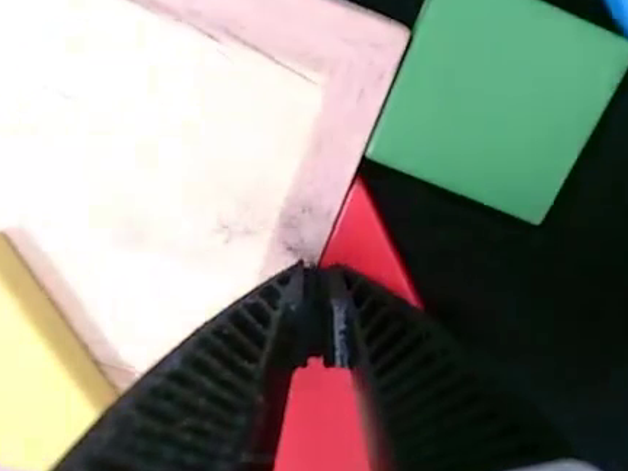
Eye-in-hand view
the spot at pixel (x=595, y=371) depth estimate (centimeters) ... 14.2
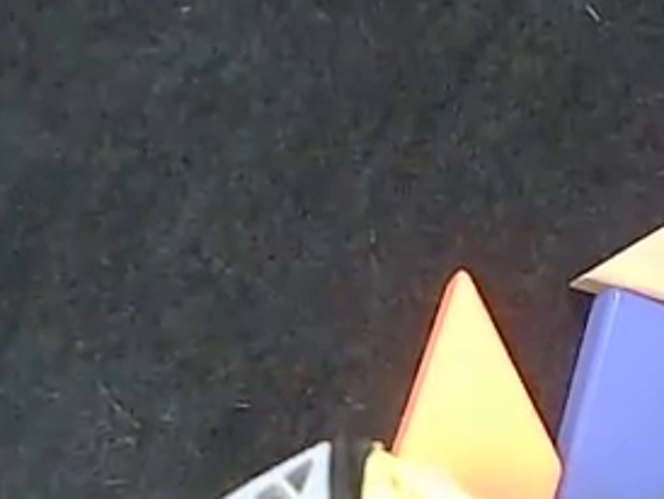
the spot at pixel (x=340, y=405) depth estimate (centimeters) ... 17.0
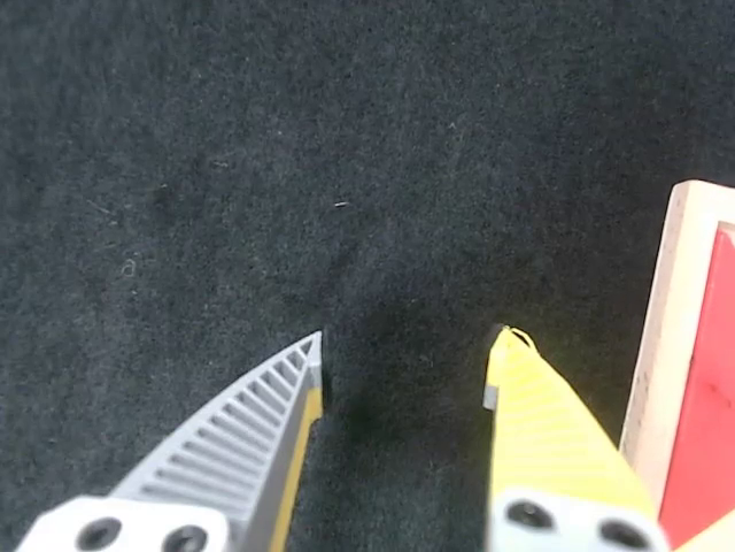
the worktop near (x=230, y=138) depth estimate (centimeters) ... 15.2
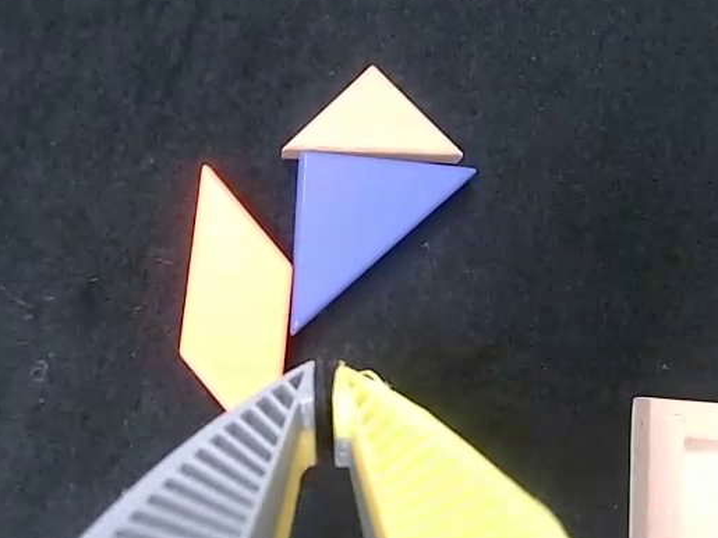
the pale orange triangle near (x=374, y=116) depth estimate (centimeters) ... 17.0
